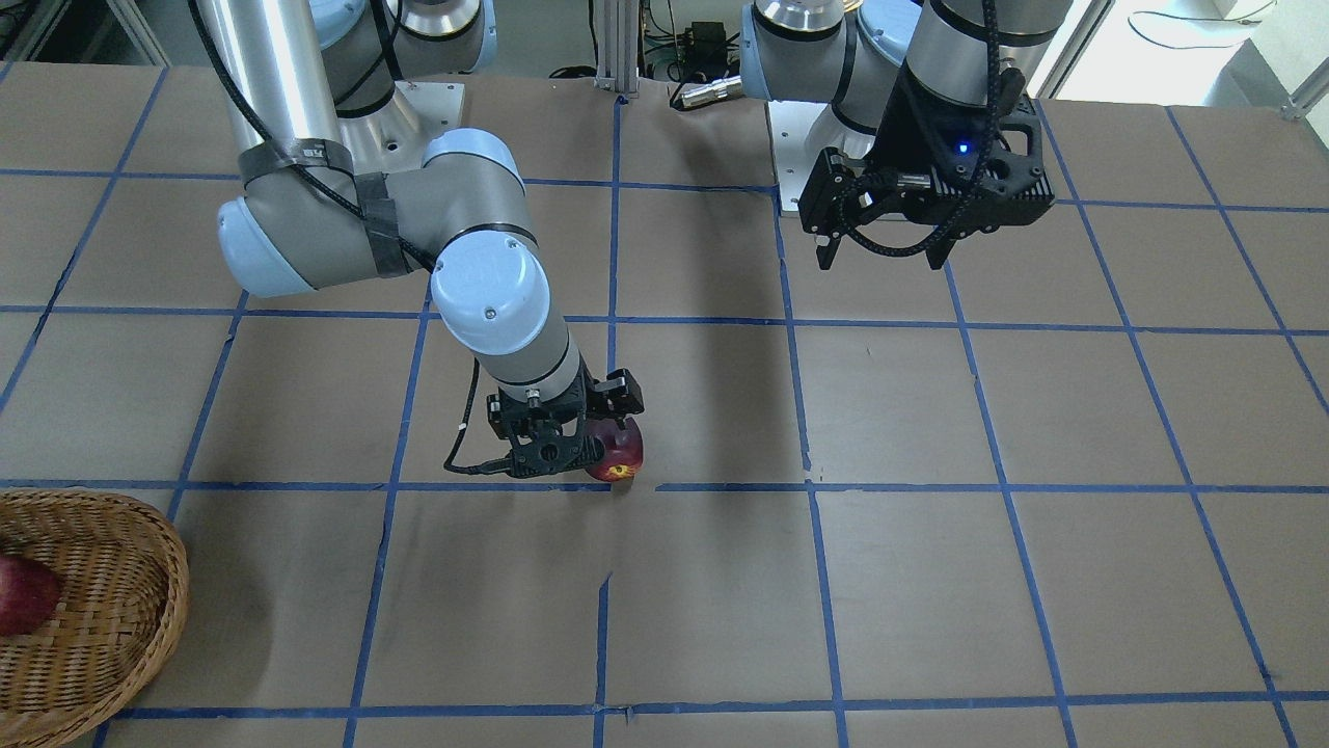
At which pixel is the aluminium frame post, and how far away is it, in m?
(616, 21), 1.090 m
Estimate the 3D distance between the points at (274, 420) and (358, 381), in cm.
10.4
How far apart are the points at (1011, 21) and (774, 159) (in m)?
0.763
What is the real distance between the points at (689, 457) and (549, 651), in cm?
26.9
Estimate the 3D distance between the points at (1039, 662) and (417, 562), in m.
0.682
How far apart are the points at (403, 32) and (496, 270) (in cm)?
59.3
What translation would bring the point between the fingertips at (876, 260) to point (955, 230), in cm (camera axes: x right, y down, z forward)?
4.7, -1.6, -4.3
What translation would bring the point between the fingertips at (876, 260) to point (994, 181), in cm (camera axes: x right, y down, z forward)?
1.4, -1.5, -18.0
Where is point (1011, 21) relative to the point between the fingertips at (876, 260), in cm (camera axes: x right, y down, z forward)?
1.1, -9.1, -20.8
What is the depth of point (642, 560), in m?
0.811
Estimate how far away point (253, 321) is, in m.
0.944
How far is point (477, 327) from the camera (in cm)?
49.3
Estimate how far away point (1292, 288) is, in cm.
105.2
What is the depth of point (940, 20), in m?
0.403
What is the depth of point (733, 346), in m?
0.958
